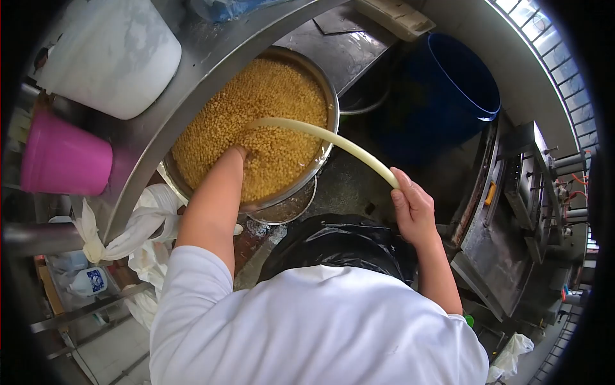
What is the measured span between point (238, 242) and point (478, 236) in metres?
1.437

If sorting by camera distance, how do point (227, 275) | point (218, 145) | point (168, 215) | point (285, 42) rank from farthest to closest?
point (285, 42)
point (218, 145)
point (168, 215)
point (227, 275)

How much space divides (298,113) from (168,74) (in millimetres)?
357

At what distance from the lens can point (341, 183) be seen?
1432mm

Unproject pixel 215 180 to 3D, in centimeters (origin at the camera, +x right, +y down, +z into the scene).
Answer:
(-15.8, -2.8, 33.3)

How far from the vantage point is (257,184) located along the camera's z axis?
0.464 meters

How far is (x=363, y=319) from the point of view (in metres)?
0.184

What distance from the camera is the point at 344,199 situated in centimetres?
142.3

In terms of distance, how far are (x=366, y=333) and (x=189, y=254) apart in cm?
22.8

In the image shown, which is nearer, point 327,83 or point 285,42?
point 327,83

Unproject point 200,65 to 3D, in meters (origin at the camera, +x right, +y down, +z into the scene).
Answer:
(-0.114, -0.144, 0.161)

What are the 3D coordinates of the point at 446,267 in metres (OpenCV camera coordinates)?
(0.283, 0.140, 0.296)

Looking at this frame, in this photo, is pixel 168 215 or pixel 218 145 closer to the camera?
pixel 168 215

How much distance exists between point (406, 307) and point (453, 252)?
2.008 feet

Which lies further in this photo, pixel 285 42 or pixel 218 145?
pixel 285 42

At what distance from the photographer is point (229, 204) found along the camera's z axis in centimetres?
34.3

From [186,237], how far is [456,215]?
0.920 m

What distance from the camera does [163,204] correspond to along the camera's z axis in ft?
3.481

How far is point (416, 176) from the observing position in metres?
1.150

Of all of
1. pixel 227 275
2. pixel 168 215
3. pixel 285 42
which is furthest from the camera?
pixel 285 42

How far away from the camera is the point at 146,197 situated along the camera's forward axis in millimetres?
992

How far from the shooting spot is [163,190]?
1.146m

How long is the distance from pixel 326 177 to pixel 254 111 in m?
1.035
